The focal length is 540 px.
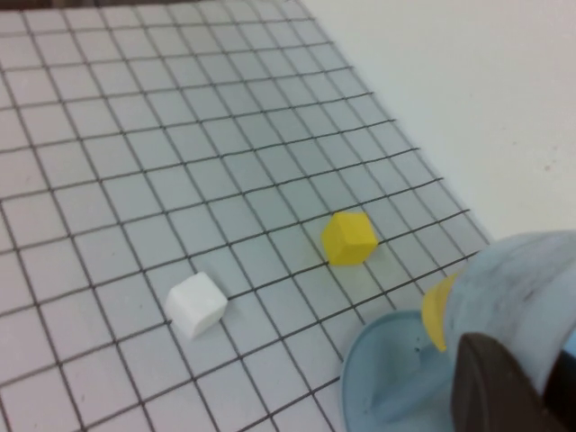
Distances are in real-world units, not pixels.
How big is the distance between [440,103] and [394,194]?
4.63 inches

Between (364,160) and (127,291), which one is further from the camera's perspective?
(364,160)

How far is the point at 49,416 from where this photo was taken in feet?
1.185

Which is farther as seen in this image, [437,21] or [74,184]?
[437,21]

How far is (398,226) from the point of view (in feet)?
1.931

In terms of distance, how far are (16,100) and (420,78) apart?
0.432m

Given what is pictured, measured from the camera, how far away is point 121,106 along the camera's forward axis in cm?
55.1

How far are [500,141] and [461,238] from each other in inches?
4.40

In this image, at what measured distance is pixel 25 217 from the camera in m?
0.442

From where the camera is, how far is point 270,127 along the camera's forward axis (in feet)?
1.999

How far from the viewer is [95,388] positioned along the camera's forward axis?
0.381 m

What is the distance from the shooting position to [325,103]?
66.6 centimetres

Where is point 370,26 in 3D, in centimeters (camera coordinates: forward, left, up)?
(68.1, -11.1, 24.5)

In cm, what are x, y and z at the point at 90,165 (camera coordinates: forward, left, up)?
(49.5, 17.3, 5.3)

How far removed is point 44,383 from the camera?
0.372 metres

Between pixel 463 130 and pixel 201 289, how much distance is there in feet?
1.178

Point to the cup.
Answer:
[518, 288]
